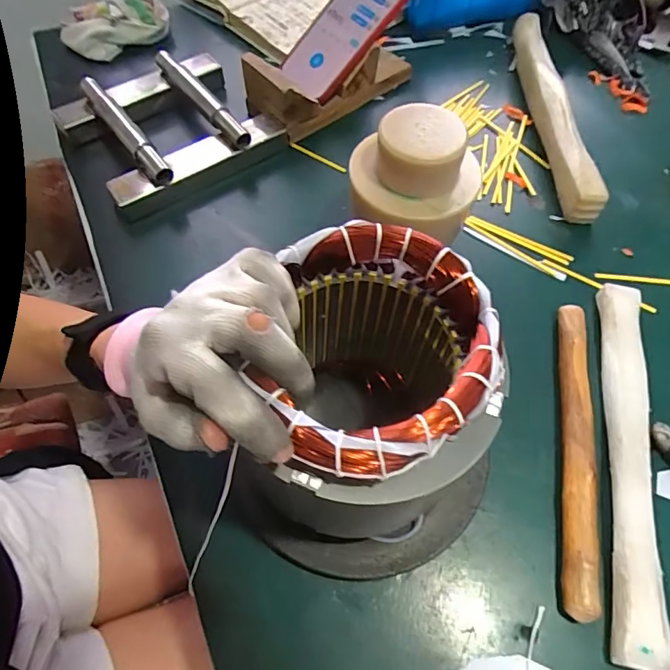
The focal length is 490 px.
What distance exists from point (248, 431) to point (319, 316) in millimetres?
130

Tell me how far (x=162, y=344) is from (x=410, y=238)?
140mm

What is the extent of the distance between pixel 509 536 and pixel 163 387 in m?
0.272

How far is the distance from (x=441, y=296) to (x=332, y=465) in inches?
4.58

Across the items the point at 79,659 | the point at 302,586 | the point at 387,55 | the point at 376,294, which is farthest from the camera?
the point at 387,55

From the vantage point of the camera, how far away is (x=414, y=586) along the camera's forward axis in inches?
13.45

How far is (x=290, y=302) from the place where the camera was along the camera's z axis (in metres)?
0.242

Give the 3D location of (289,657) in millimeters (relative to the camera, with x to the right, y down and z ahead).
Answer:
(-30, 209, 315)

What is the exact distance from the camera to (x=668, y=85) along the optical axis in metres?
0.642

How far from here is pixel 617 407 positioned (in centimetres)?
39.1

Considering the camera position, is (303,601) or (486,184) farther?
(486,184)

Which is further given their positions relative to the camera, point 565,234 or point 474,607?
point 565,234

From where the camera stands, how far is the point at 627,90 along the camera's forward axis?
2.029ft

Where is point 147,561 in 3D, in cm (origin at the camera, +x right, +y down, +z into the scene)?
(-20.5, 24.7, 53.3)

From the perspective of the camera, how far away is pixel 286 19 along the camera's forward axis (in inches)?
24.68

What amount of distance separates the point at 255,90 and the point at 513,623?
0.541 m

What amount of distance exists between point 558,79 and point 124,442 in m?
1.027

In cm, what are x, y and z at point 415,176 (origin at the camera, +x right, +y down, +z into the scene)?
(6.3, -12.6, 38.7)

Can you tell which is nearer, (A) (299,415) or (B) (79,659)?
(A) (299,415)

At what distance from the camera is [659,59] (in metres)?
0.668

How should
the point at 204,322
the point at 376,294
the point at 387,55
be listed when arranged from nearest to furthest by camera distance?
the point at 204,322
the point at 376,294
the point at 387,55

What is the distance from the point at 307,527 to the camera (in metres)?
0.339

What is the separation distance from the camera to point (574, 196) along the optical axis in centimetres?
49.3
